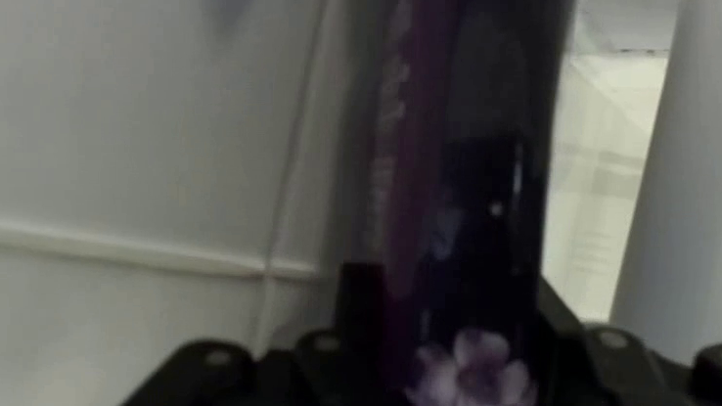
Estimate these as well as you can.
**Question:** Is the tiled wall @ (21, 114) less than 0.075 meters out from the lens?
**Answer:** nope

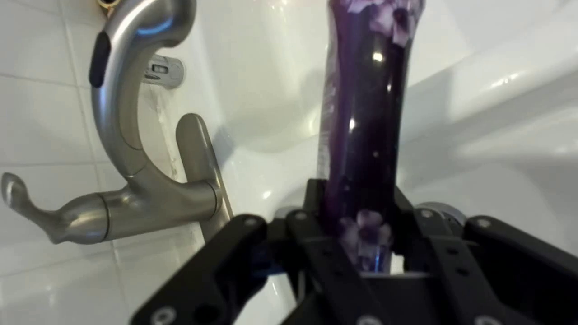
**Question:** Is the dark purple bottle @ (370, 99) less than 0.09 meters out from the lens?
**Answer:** nope

